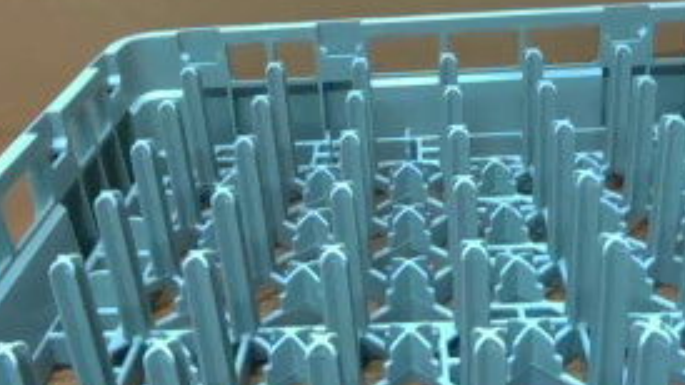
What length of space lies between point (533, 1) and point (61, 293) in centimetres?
39.7

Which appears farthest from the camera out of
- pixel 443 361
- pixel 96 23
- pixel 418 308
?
pixel 96 23

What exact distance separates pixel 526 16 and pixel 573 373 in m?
0.247

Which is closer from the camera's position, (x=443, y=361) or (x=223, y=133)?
(x=443, y=361)

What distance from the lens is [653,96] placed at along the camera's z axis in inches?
19.47

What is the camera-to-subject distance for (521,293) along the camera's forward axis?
1.354 feet

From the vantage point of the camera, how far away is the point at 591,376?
33.7 centimetres

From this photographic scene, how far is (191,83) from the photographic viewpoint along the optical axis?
53.9cm

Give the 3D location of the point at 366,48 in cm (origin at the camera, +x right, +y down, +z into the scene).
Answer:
(1.6, -9.6, 53.7)

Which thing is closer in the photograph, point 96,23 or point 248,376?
point 248,376

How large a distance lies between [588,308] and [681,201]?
0.096 m

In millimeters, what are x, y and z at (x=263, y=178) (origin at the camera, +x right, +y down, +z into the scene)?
(-47, -9, 493)

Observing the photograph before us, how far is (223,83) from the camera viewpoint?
1.790ft

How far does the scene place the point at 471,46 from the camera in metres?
0.561

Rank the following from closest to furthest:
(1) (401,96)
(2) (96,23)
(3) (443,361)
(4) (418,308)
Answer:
(3) (443,361), (4) (418,308), (1) (401,96), (2) (96,23)

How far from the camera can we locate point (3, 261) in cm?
37.9

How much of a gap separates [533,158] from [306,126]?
154 millimetres

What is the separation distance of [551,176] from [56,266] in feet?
0.880

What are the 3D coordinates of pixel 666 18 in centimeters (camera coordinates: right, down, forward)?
(20.8, -11.2, 50.8)

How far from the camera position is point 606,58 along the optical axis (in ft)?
1.709

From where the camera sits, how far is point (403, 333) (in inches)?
14.40

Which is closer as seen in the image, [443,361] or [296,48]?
[443,361]

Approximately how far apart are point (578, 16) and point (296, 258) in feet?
0.784
